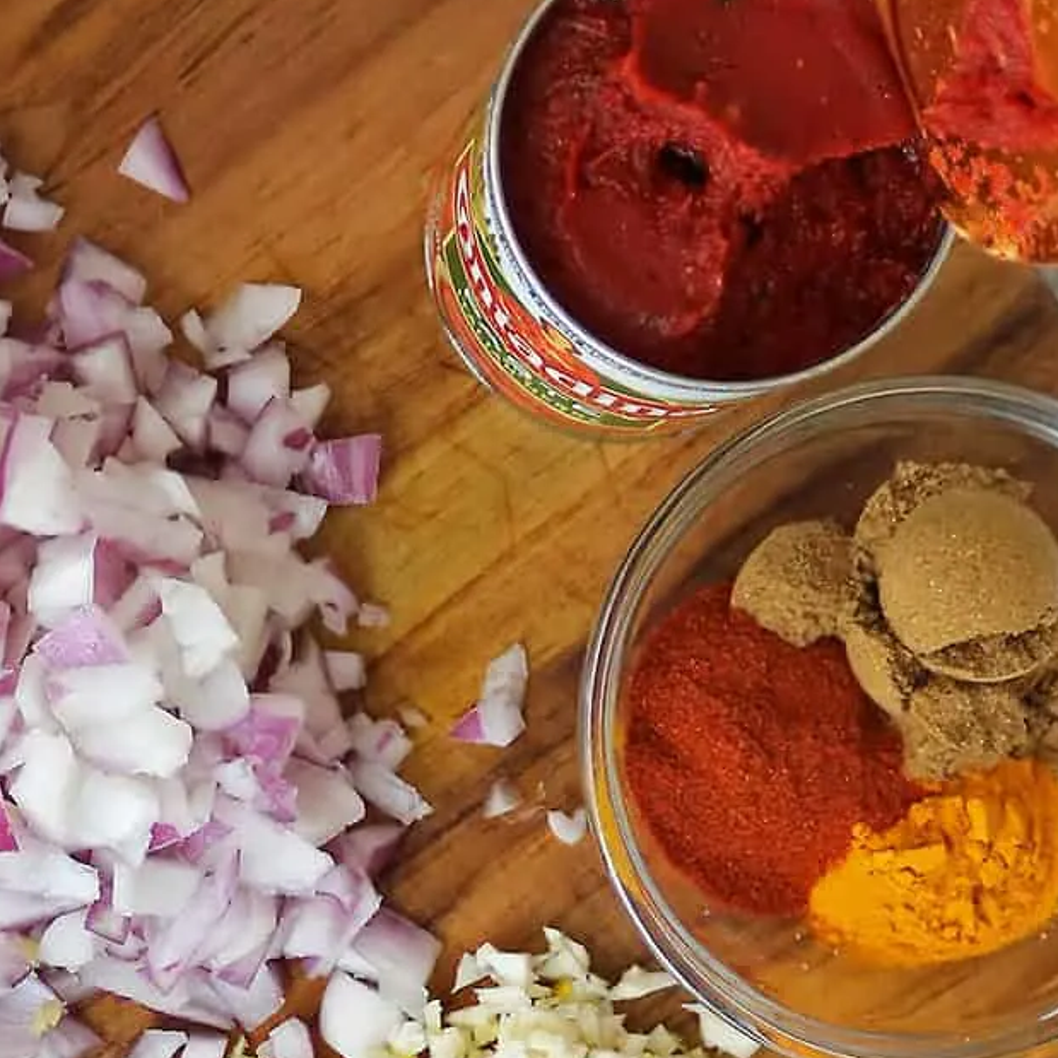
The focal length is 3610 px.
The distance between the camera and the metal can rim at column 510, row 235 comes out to 41.7 centimetres.
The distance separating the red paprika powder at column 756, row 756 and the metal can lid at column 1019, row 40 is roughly 9.3 centimetres.
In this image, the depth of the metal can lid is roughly 41.0 centimetres.
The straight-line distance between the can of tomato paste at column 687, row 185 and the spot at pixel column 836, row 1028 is 11.6 centimetres.
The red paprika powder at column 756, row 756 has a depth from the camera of 44.6 centimetres.
